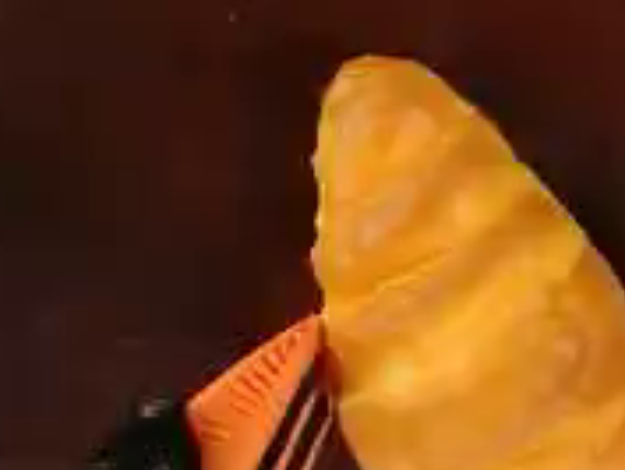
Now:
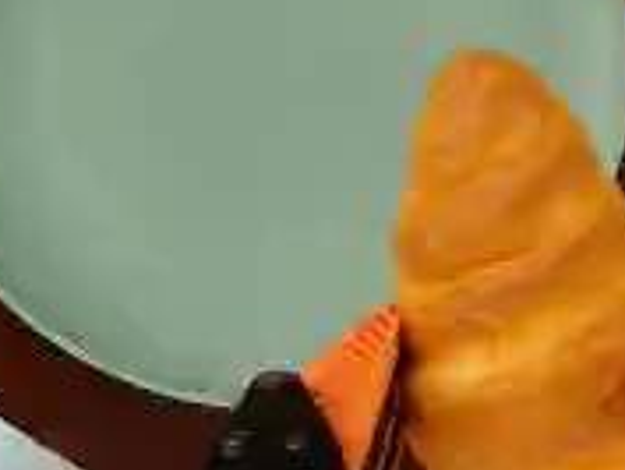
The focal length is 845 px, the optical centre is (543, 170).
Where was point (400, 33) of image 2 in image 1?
out of view
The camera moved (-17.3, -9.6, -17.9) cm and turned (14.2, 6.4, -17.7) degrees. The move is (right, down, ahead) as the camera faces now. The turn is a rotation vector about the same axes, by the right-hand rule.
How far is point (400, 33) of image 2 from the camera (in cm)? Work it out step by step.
Match in image 1: out of view, so can't triangulate
Depth ≈ 32.7 cm
